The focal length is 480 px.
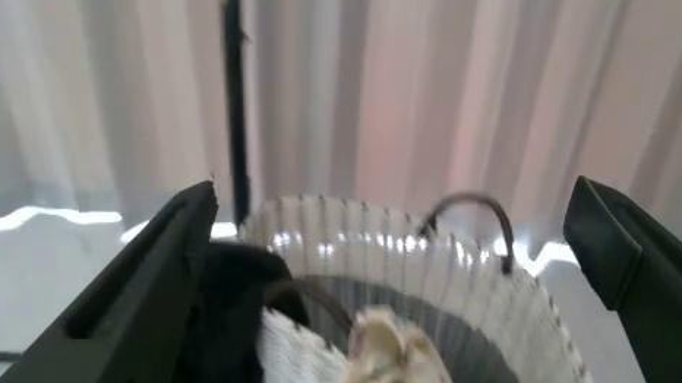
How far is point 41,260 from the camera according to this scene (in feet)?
3.982

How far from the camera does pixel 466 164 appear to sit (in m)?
1.208

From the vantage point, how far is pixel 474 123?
115.3 cm

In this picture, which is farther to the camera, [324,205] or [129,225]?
[129,225]

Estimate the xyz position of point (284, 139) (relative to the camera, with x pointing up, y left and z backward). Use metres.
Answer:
(0.132, 0.143, -1.223)

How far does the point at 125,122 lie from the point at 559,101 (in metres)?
1.071

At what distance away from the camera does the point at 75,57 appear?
113.9cm

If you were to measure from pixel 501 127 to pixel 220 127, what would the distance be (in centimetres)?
70.0

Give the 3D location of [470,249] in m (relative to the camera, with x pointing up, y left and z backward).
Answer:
(-0.081, -0.183, -0.659)

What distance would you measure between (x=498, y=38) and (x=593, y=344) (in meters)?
0.756

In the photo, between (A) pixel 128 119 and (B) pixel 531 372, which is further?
(A) pixel 128 119

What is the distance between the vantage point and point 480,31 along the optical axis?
3.433 feet

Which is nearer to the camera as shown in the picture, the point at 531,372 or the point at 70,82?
the point at 531,372

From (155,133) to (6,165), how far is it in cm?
44.2

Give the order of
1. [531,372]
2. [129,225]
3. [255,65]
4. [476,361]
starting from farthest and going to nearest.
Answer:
[129,225], [255,65], [476,361], [531,372]

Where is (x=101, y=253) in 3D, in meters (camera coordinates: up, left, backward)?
(-0.164, 0.629, -1.257)

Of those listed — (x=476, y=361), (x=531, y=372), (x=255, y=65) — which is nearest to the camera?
(x=531, y=372)

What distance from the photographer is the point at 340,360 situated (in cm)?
44.6

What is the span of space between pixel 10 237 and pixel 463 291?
1.209 metres

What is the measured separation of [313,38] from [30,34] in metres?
0.659

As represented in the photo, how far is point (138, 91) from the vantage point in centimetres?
119.2

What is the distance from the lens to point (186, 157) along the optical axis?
1.265 metres

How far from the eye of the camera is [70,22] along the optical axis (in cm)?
109.8
